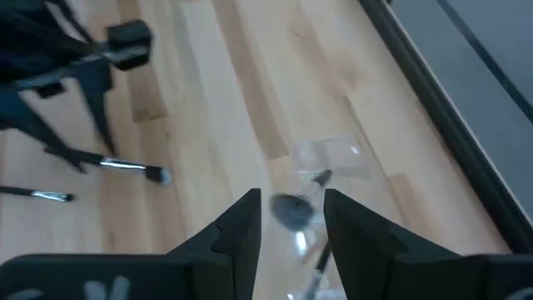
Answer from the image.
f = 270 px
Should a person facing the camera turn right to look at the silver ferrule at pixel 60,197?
Yes.
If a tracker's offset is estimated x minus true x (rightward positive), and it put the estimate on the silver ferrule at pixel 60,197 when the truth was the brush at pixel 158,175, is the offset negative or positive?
Negative.
